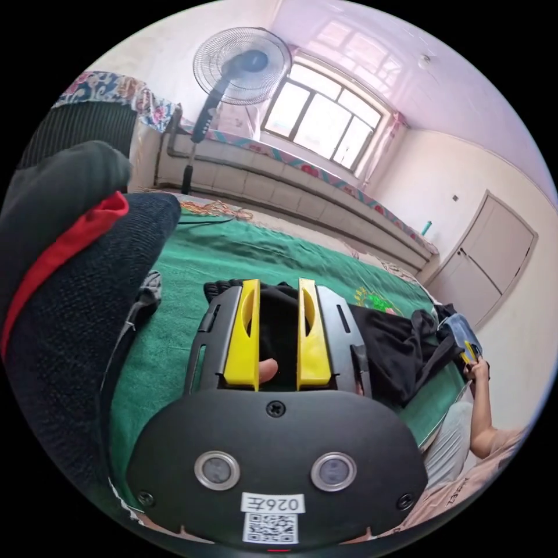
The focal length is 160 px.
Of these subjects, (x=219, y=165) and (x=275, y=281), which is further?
(x=219, y=165)

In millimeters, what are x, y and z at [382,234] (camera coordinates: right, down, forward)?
(1299, -623, 1797)

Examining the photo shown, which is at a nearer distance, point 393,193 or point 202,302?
point 202,302

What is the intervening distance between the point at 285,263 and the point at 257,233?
0.566 feet

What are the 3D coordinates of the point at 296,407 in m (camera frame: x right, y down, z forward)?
(0.005, 0.043, 0.047)

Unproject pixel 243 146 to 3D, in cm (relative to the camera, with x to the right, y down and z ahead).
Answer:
(-29.6, -108.4, 101.4)

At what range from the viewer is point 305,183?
1305mm

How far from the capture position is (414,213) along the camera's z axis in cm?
259.3

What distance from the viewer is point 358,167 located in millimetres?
3322

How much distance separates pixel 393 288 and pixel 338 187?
108.2 cm

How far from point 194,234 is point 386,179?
4806mm

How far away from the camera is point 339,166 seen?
124.72 inches

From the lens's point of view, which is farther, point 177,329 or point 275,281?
point 275,281

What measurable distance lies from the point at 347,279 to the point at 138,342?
0.737 m

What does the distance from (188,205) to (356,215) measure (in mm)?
1608

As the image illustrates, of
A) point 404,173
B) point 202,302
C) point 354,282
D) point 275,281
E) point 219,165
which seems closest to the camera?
point 202,302

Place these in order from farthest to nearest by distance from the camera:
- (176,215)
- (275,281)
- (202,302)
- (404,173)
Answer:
(404,173) → (275,281) → (202,302) → (176,215)

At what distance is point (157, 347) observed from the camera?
235 millimetres

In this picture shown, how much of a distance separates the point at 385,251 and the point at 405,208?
195.6cm

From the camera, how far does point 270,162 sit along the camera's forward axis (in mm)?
1139

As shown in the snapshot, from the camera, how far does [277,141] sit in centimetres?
260.2

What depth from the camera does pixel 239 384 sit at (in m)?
0.061

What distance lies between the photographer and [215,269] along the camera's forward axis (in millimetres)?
437
